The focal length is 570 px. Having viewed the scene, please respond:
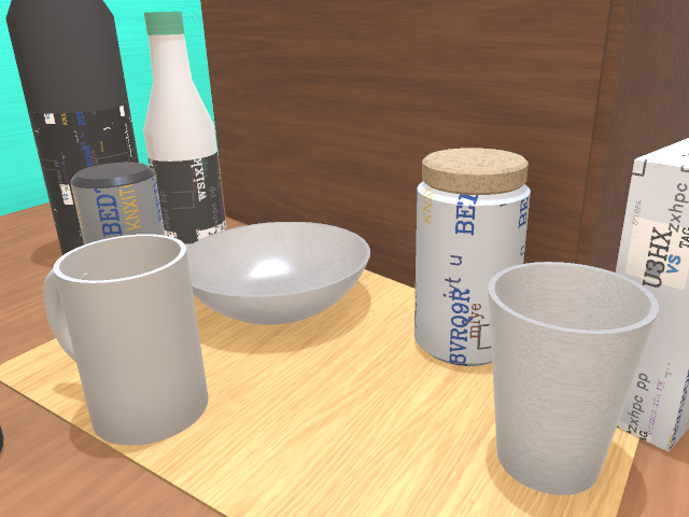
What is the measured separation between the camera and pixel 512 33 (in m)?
0.37

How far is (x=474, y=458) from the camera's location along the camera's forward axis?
1.024ft

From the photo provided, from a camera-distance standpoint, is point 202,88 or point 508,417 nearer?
point 508,417

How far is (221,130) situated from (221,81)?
5.7 centimetres

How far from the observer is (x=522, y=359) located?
0.852 ft

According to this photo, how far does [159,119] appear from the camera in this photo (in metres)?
0.48

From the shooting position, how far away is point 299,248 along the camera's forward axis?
53.7 cm

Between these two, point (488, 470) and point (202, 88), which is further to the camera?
point (202, 88)

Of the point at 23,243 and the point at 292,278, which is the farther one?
the point at 23,243

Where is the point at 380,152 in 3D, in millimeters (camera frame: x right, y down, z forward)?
(31, -90, 489)

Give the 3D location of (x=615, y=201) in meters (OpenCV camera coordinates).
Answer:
(0.185, -0.039, 0.391)

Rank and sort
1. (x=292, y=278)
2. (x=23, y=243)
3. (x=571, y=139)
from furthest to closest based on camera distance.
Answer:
1. (x=23, y=243)
2. (x=292, y=278)
3. (x=571, y=139)

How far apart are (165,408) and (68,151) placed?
298 millimetres

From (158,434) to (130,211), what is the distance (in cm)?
14.1

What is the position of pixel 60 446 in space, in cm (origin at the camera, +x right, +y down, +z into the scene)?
(-16.5, 10.9, 33.4)

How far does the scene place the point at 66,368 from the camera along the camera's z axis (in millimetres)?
405

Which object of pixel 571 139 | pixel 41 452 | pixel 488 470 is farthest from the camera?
pixel 571 139

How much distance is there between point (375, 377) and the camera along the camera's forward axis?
38.5 centimetres

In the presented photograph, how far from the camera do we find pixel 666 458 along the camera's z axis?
0.31m

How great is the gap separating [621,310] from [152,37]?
0.40m

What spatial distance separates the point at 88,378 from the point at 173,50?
279mm

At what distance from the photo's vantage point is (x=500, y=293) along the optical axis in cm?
29.4

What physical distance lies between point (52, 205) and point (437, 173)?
0.39 meters
